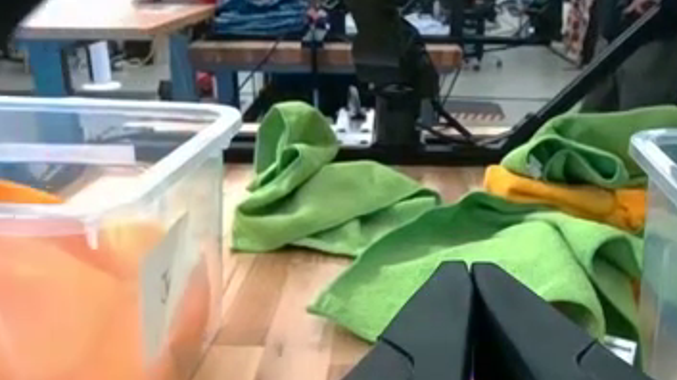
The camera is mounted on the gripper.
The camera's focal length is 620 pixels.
camera-to-table at (x=261, y=357) distance (mm) = 407
the surface at (x=112, y=302) observed depth (mm) = 294
range to the surface at (x=196, y=52) (mm) = 1729
the surface at (x=516, y=237)/the surface at (x=480, y=275) farther from lens = surface at (x=516, y=237)
depth offset the surface at (x=651, y=352) relative to the surface at (x=476, y=286) (mm) = 250
